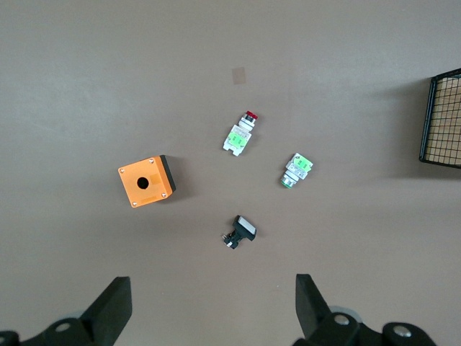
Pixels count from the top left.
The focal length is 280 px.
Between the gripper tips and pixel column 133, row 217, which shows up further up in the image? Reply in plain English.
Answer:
Pixel column 133, row 217 is further up in the image.
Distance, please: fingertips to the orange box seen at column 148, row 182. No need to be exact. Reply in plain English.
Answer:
Looks like 375mm.
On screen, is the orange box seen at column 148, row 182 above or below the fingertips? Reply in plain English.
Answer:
The orange box seen at column 148, row 182 appears above the fingertips in the image.
